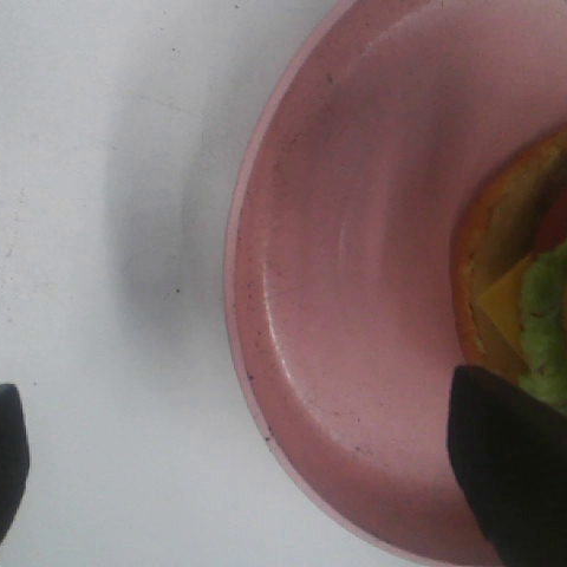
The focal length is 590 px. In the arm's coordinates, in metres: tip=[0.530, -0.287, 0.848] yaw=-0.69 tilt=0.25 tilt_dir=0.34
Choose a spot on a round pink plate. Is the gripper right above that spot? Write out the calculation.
Round pink plate: pixel (408, 97)
Where the gripper would land: (206, 346)
Error right in the image ≈ 0.061 m
Error up in the image ≈ 0.079 m
Image right, in the arm's axes = (cos(yaw), sin(yaw)) = (cos(-0.69), sin(-0.69)) = (0.771, -0.637)
Image up, in the arm's axes = (-sin(yaw), cos(yaw)) = (0.637, 0.771)
Move = error right · image right + error up · image up = 0.061 · (0.771, -0.637) + 0.079 · (0.637, 0.771) = (0.097, 0.022) m
New position = tip + move = (0.530, -0.287) + (0.097, 0.022) = (0.627, -0.265) m
Length of the move = √(0.097² + 0.022²) = 0.099 m
Lined up (within 0.02 m)? 0.099 ≥ 0.02, so no
